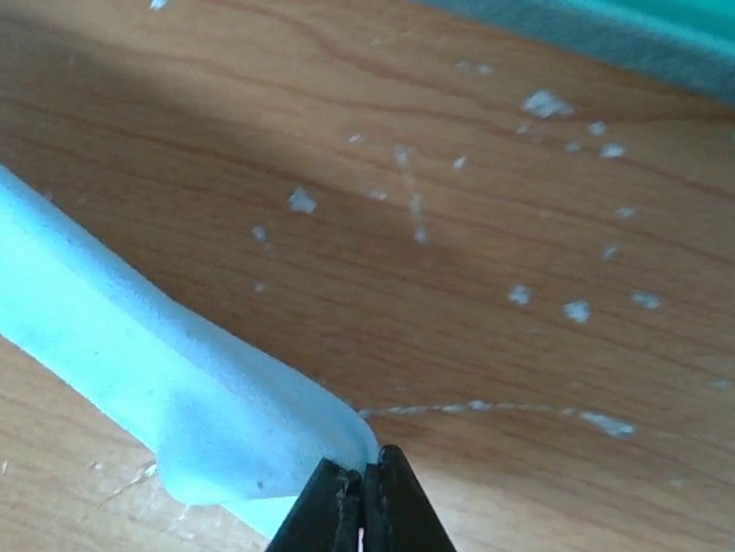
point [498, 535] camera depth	12.2 centimeters
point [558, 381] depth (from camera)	11.9 centimeters
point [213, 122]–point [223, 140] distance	0.5 centimeters
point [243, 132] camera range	12.9 centimeters
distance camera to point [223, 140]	13.0 centimeters
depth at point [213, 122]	13.0 centimeters
